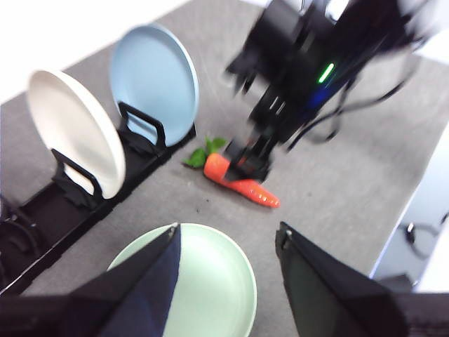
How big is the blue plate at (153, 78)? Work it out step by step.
True size ≈ 18.0 cm
Opposite edges: (117, 44), (195, 112)
Size in the image = √((195 − 117)² + (112 − 44)²) = 103 px
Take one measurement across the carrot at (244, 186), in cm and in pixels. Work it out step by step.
True size ≈ 13.6 cm
Opposite edges: (206, 161), (276, 207)
Size in the image = √((276 − 206)² + (207 − 161)²) = 84 px
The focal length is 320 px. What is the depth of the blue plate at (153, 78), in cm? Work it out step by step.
Depth = focal length × true size / size in the image = 320 × 18.0 / 103 = 55.9 cm
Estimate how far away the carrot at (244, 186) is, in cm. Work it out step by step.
Depth = focal length × true size / size in the image = 320 × 13.6 / 84 = 51.8 cm
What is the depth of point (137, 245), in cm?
45.2
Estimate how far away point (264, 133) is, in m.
0.387
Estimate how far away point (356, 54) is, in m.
0.297
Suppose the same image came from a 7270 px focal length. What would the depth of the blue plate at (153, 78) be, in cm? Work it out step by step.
Depth = focal length × true size / size in the image = 7270 × 18.0 / 103 = 1270.5 cm
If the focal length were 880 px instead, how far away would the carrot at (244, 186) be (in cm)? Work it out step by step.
Depth = focal length × true size / size in the image = 880 × 13.6 / 84 = 142.5 cm
